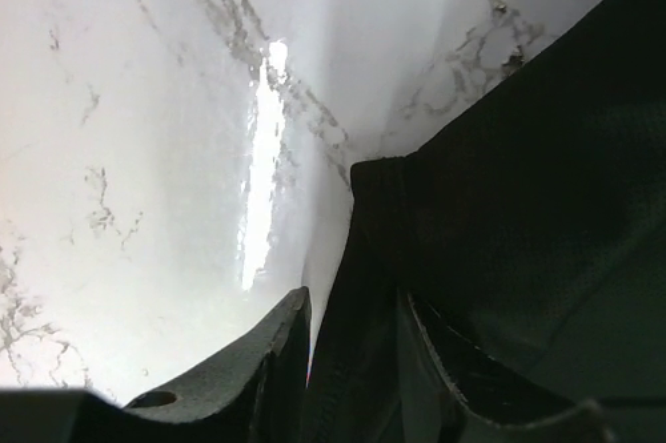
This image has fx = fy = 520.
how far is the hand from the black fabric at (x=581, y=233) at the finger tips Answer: 65 millimetres
